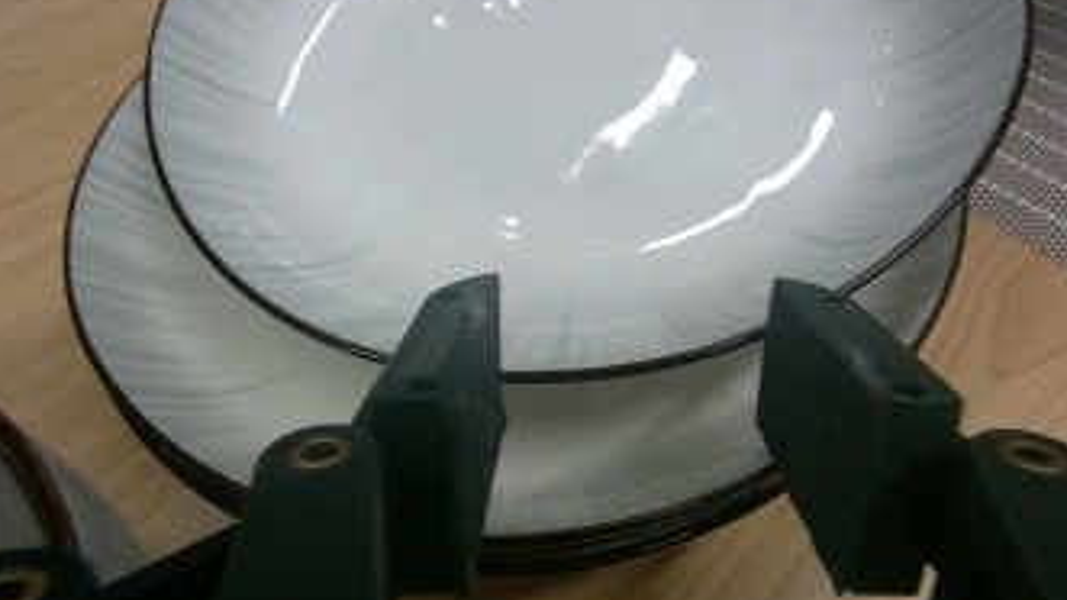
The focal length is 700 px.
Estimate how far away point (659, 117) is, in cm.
18.0
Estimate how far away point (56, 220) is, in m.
0.192
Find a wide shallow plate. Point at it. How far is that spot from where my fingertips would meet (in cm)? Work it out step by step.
Where the fingertips would meet: pixel (630, 360), depth ≈ 11.4 cm
Wide shallow plate: pixel (643, 117), depth ≈ 18.1 cm
Forward = object depth - fingertip depth = 18.1 - 11.4 = 6.7 cm
Right of the fingertips ≈ 0.9 cm
Down from the fingertips ≈ -5.8 cm
Straight-line distance = sqrt(forward^2 + right^2 + down^2) = sqrt(6.7^2 + 0.9^2 + (-5.8)^2) = 8.9 cm
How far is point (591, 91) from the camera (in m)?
0.187
